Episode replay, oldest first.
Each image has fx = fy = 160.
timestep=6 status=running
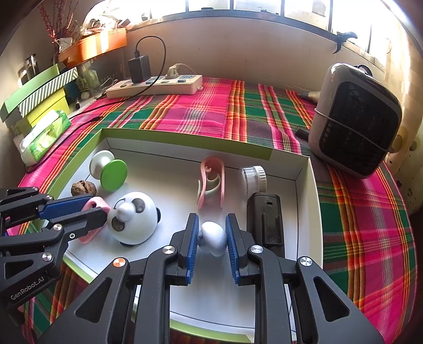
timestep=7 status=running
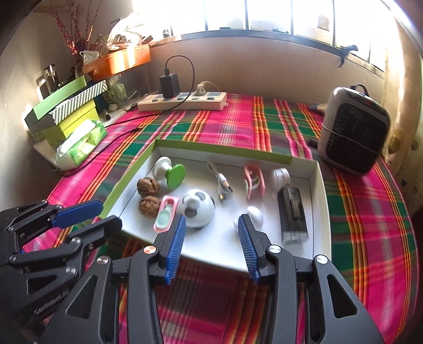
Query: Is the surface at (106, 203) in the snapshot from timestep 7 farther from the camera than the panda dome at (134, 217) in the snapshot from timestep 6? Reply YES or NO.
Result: YES
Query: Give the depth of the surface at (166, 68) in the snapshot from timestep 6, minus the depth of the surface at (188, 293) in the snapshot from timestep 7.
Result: 308 mm
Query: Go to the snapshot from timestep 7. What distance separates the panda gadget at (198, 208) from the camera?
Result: 167 mm
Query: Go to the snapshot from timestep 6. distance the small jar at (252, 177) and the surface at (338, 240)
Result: 110 mm
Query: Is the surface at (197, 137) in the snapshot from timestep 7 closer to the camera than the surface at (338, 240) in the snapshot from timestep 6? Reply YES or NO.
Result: NO
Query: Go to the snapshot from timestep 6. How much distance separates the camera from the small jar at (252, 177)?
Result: 126 mm
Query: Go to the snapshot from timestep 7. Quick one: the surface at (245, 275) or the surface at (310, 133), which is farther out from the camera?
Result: the surface at (310, 133)
